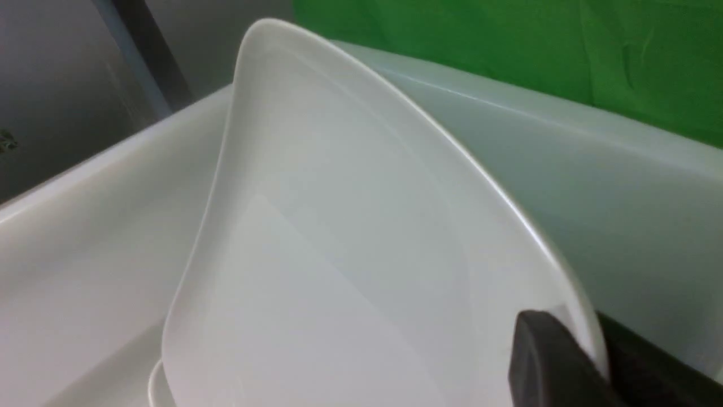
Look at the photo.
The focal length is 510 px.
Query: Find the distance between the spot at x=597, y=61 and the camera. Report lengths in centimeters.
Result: 30 centimeters
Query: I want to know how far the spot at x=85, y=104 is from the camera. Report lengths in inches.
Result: 48 inches
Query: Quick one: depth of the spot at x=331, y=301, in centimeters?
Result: 23 centimeters
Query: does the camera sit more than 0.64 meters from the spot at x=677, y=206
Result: Nope
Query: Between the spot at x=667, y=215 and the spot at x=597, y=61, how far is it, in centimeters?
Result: 10 centimeters
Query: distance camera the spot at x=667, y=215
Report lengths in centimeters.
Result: 27 centimeters
